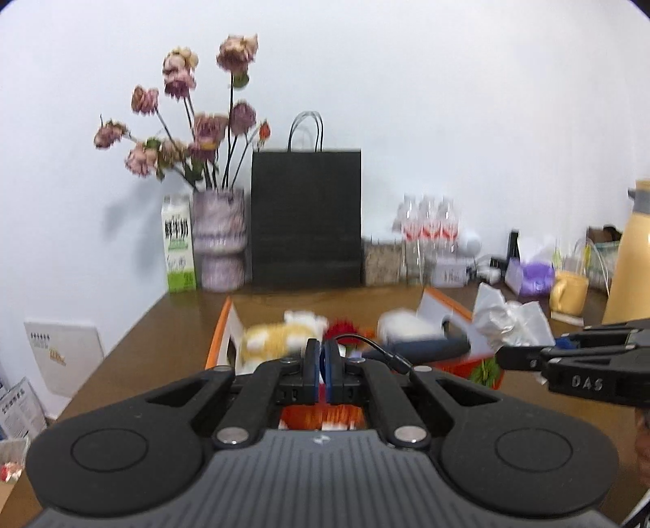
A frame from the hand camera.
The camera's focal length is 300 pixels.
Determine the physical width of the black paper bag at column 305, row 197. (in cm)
25

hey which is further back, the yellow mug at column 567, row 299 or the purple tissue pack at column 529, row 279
purple tissue pack

